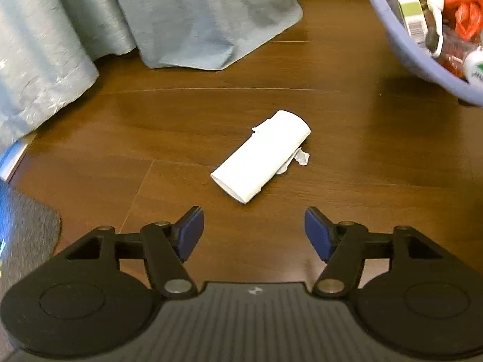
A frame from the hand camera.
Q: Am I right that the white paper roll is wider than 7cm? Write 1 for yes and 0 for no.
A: 0
